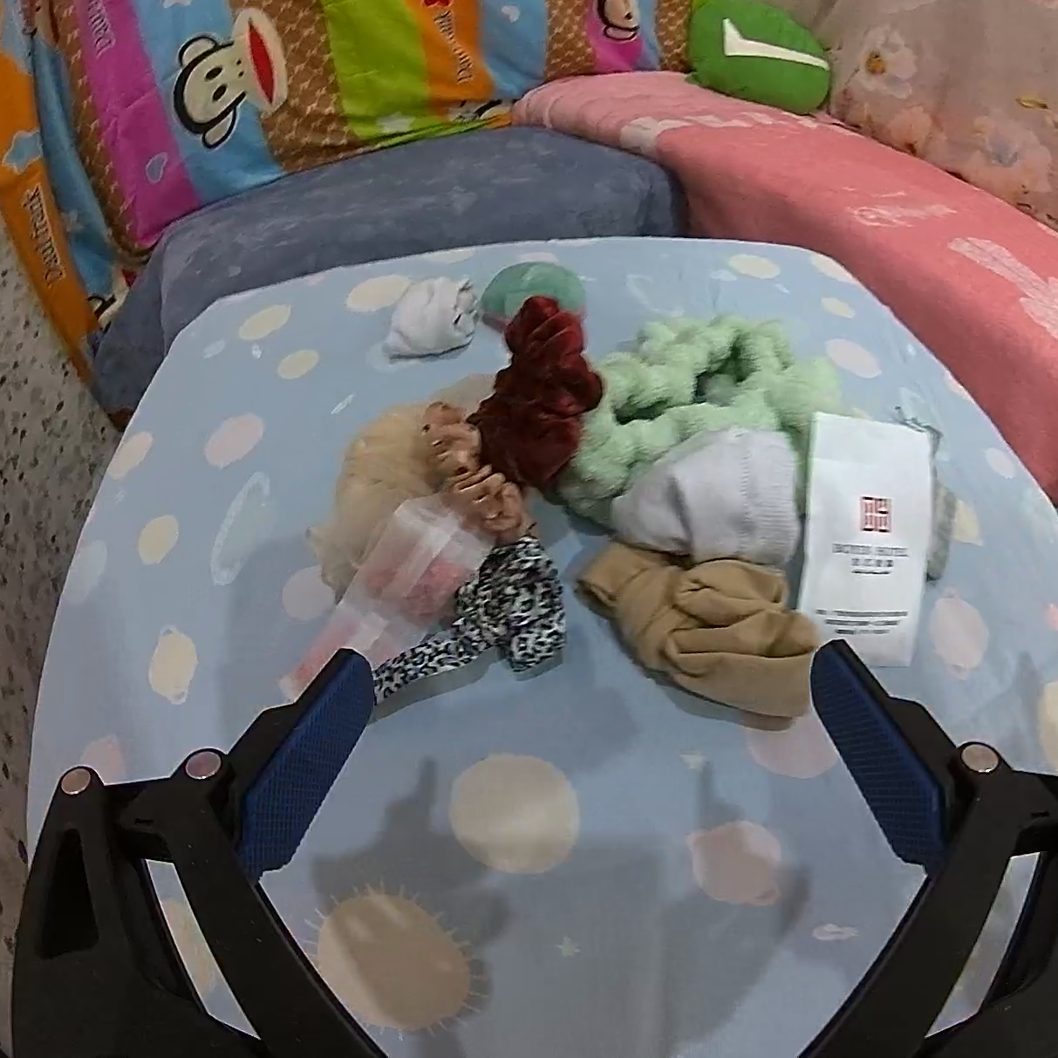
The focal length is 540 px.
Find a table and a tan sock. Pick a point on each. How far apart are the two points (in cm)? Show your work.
Table: at (587, 806), depth ≈ 17.8 cm
Tan sock: at (705, 627), depth ≈ 19.3 cm
Difference across the image ≈ 8.1 cm
Depth difference = 19.3 − 17.8 = 1.5 cm
Straight-line distance = √(difference across the image² + depth difference²) = √(8.1² + 1.5²) = 8.2 cm
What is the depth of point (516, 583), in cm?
19.7
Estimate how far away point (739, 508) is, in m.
0.197
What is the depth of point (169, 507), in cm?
25.7
